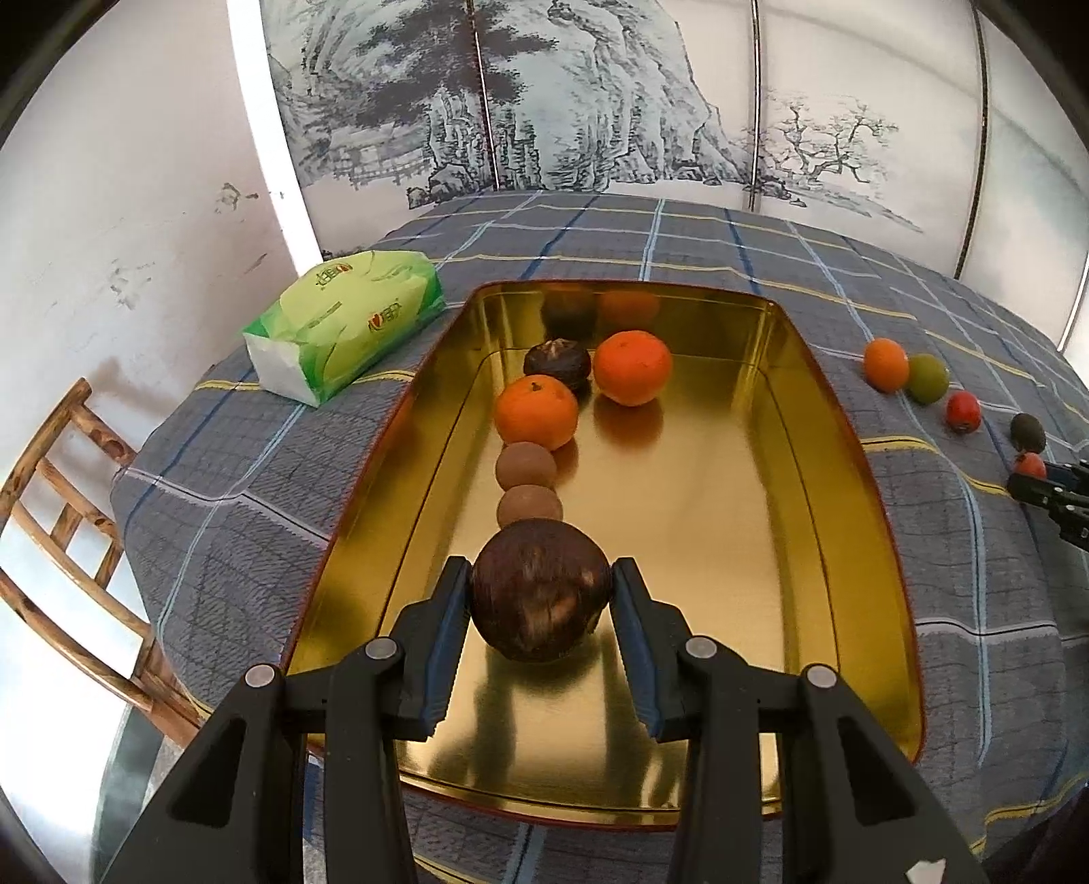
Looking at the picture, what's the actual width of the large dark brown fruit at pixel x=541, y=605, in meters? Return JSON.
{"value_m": 0.035}

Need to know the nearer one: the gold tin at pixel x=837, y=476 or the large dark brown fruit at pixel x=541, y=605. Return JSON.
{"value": "large dark brown fruit"}

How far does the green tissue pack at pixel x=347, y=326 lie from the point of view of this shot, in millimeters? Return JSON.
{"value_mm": 232}

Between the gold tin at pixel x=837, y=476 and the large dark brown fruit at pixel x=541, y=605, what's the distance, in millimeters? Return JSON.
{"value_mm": 129}

